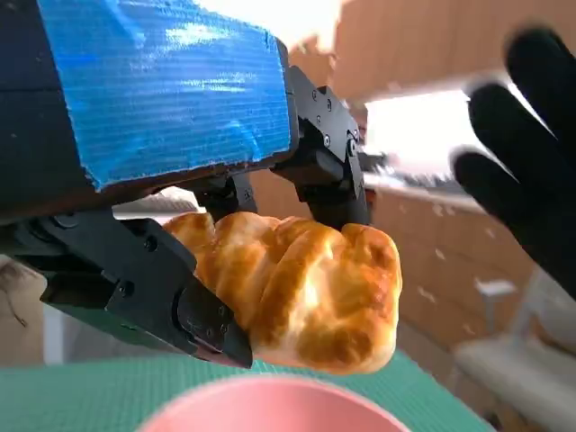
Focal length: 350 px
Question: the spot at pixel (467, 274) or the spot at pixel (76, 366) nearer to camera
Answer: the spot at pixel (76, 366)

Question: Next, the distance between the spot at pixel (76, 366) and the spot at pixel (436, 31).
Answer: 257 cm

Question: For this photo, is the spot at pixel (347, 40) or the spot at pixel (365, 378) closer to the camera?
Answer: the spot at pixel (365, 378)

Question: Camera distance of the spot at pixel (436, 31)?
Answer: 223 cm

